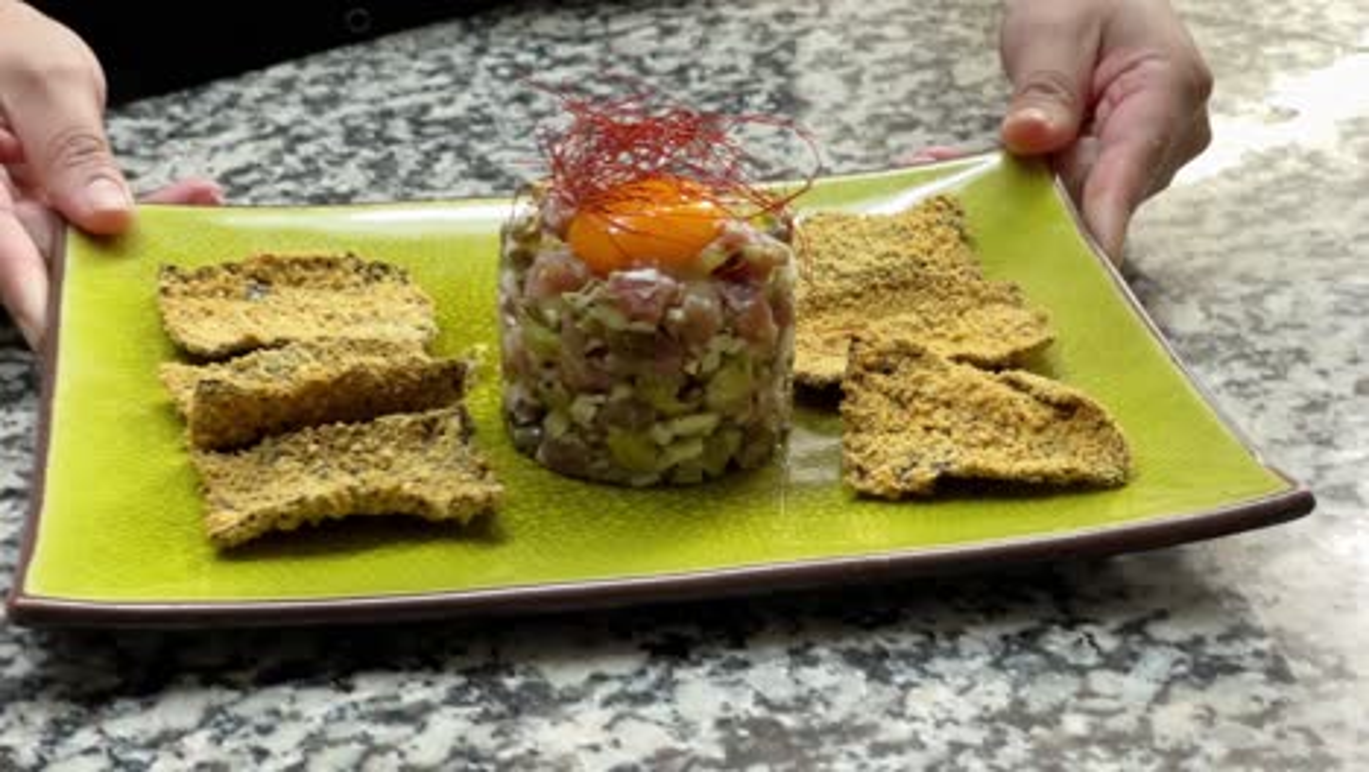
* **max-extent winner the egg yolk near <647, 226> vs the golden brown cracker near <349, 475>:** The golden brown cracker.
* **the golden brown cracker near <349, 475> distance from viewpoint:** 83.5 centimetres.
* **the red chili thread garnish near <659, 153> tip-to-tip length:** 7.5 centimetres.
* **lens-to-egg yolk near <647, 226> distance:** 86.1 centimetres.
